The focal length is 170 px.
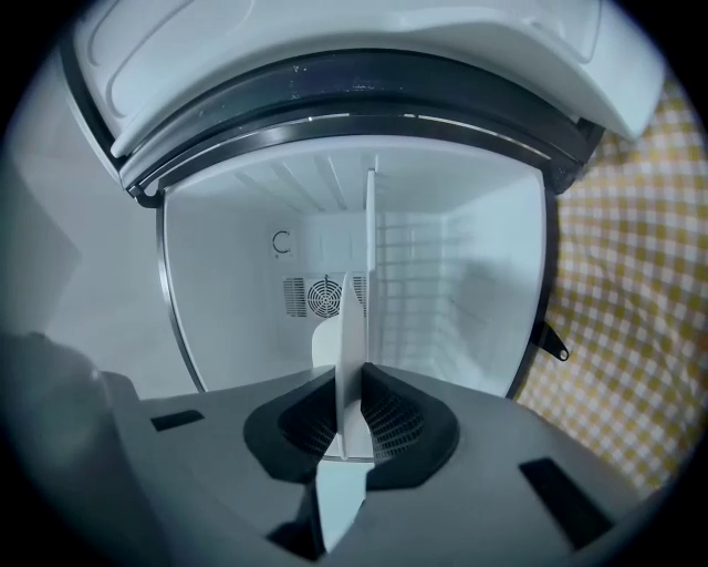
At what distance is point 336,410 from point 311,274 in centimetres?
28.4

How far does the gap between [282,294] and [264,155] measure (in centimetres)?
29.1

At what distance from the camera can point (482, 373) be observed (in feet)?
0.640

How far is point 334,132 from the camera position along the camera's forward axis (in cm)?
9.7

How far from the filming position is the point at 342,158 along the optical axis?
124 millimetres

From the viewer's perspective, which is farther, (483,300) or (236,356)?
(236,356)

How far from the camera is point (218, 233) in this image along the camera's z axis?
207 millimetres

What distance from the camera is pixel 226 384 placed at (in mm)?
211

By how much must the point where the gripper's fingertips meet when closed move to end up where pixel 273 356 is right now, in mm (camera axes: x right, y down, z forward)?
(-181, 116, 249)

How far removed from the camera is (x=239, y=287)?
260 mm

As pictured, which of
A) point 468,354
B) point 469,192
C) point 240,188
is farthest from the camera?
point 468,354

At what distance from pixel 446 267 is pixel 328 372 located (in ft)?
1.027

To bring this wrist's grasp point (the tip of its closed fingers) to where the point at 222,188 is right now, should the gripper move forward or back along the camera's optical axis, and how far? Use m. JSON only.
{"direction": "forward", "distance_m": 0.039}

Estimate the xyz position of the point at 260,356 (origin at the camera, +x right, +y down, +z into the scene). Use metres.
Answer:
(-0.194, 0.150, 0.307)

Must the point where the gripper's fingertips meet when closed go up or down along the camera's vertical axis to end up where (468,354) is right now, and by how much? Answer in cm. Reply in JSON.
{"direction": "down", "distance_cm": 6.6}

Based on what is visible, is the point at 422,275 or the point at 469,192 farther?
the point at 422,275

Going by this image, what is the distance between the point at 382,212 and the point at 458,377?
1.125 ft

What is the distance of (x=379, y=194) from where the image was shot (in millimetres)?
212

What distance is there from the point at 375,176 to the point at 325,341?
0.165 metres

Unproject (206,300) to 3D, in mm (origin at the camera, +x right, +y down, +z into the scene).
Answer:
(-210, 24, 193)

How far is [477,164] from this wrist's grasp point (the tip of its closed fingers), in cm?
20.0

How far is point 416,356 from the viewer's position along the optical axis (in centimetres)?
37.1

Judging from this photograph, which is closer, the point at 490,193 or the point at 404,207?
the point at 490,193

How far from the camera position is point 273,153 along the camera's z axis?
0.358 feet

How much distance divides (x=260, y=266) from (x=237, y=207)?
0.132 m

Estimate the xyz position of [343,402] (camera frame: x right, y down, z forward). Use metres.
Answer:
(-0.006, 0.073, 0.091)

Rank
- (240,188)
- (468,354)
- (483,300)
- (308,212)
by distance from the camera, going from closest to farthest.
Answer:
(240,188)
(483,300)
(468,354)
(308,212)
